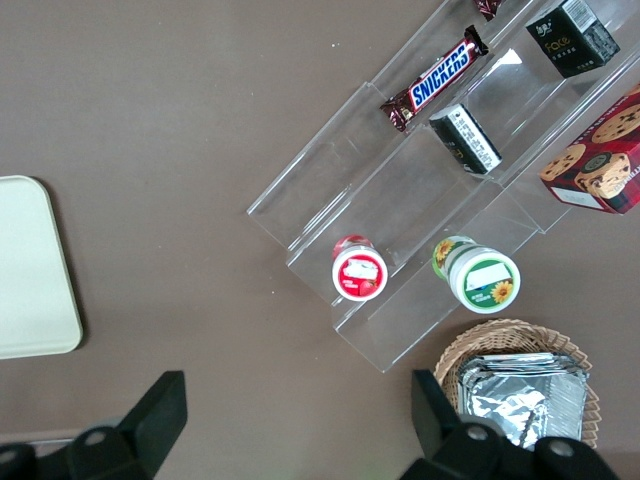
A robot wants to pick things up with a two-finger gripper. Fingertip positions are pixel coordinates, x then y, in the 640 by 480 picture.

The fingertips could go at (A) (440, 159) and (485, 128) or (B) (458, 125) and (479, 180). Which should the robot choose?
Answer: A

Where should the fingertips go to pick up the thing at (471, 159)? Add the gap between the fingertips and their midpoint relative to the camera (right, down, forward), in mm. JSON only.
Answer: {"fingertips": [[441, 157], [488, 134]], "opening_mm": 56, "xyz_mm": [151, -102, 414]}

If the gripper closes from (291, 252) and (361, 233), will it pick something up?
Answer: No

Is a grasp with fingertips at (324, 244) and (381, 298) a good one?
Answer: Yes

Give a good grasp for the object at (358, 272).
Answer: [[324, 278], [391, 256]]

